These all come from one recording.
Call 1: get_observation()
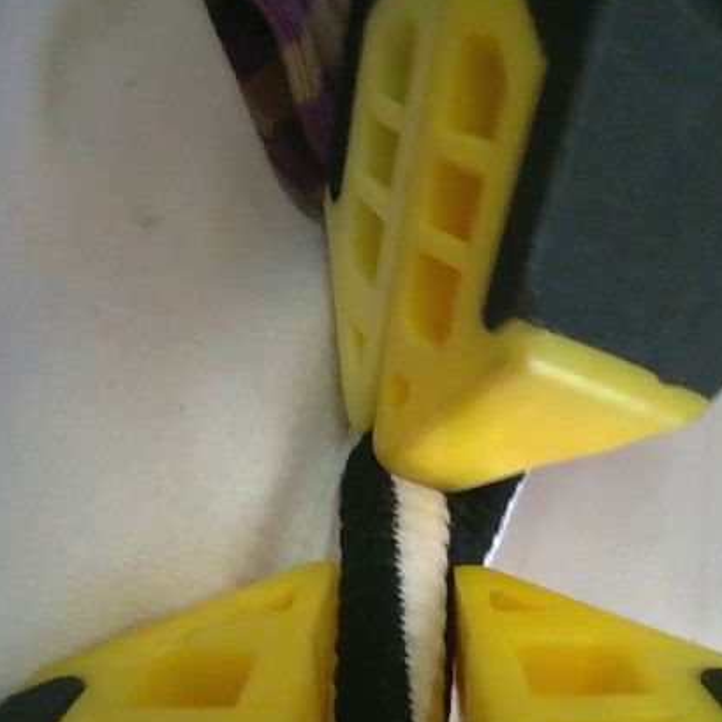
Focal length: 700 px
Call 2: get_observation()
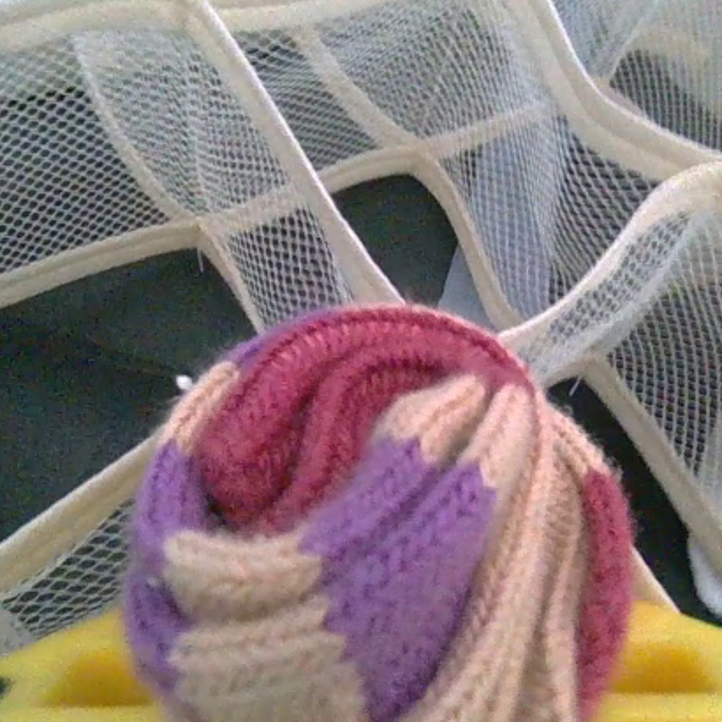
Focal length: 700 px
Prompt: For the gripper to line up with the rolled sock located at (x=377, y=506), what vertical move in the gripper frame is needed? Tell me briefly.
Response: 0.033 m up in the wrist view.

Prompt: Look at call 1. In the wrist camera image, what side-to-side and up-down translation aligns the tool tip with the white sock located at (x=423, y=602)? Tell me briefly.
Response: Roughly 0.004 m right and 0.008 m up.

